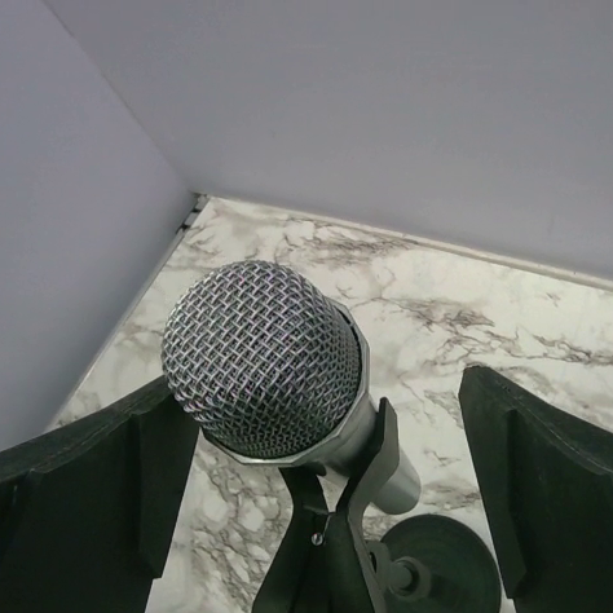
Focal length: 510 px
### Compare the microphone located at (265, 358) and the stand located at (430, 569): which is nearer the fingertips?
The microphone.

